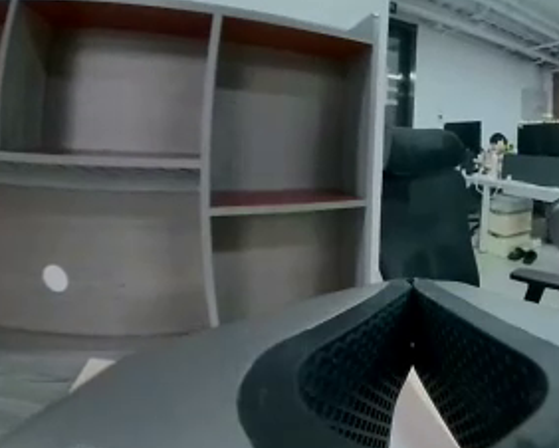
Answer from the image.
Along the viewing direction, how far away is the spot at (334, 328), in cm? It's roughly 8.2cm from the lens.
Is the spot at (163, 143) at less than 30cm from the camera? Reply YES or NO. NO
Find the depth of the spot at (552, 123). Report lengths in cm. About 155.6cm.
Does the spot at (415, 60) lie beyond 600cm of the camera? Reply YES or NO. NO
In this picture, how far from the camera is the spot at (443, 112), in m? The camera is 3.186m from the spot at (443, 112).
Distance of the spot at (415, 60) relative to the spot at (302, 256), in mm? That's roughly 3422mm.
